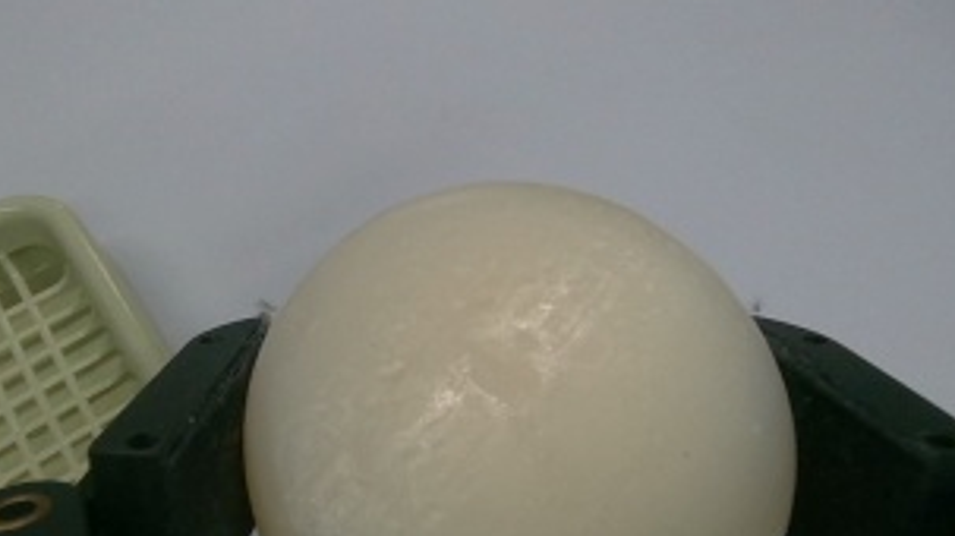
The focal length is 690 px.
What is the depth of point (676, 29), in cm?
28.6
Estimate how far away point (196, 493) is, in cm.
7.1
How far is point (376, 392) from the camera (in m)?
0.072
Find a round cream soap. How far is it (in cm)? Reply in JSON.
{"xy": [518, 439], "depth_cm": 6.8}
